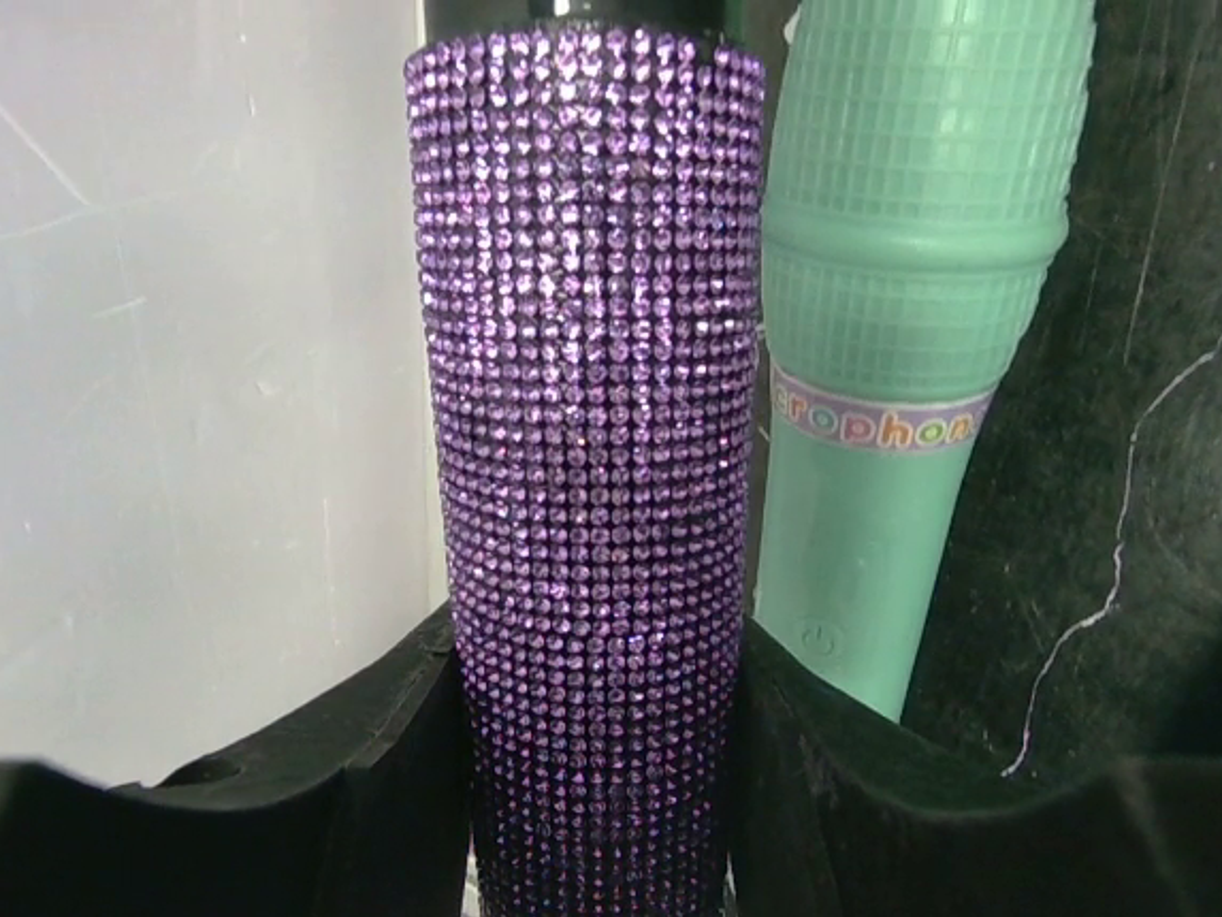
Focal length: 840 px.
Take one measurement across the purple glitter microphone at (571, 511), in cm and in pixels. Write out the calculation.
True size ≈ 3.6 cm
Opposite edges: (444, 511), (745, 511)
Apparent size = 745 - 444 = 301 px
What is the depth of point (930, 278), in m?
0.118
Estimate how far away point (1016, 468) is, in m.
0.160
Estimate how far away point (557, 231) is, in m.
0.081
